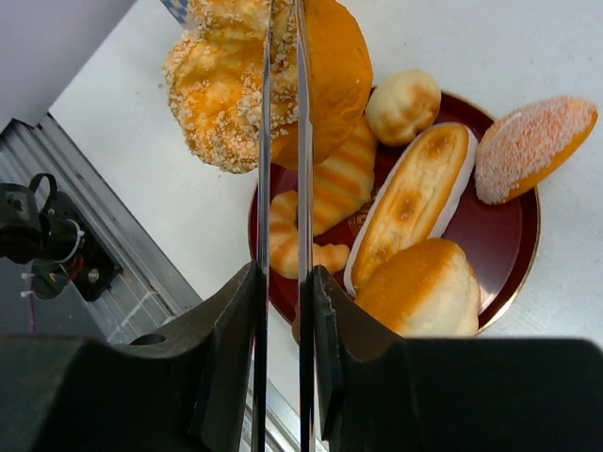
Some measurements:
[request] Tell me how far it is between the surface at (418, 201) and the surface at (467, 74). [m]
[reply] 0.180 meters.
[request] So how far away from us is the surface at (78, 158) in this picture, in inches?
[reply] 24.3 inches.
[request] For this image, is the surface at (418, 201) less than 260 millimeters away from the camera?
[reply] No.
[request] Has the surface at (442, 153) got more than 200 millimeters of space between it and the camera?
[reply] Yes.
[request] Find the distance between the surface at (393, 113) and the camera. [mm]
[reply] 356 millimeters.
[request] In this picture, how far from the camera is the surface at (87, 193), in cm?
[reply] 59.0 centimeters.
